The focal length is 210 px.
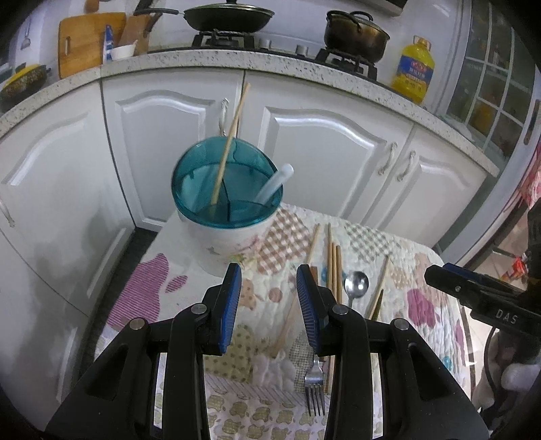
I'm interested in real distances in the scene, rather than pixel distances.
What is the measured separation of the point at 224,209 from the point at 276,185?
63 millimetres

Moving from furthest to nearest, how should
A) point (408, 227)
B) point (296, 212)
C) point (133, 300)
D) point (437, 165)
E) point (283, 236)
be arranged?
point (408, 227)
point (437, 165)
point (296, 212)
point (283, 236)
point (133, 300)

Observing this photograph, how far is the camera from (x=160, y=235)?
0.30 m

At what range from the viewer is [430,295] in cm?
28.7

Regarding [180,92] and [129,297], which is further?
[180,92]

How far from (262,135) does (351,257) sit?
0.35 meters

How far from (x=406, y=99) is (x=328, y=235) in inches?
14.81

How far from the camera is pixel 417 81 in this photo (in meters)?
0.57

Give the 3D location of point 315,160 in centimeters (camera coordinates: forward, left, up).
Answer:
(52.6, -12.7, 16.0)

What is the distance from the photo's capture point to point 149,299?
223mm

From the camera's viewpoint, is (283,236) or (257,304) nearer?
(257,304)

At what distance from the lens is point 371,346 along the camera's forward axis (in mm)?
65

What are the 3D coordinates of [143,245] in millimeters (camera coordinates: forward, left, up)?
(795, 545, -107)

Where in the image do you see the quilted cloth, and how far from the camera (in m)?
(419, 271), 0.326 m

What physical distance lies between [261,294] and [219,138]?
0.20 m

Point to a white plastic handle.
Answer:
[274,184]

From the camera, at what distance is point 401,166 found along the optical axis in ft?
1.62

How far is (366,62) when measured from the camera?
48.3 cm

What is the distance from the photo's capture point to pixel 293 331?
0.750 feet
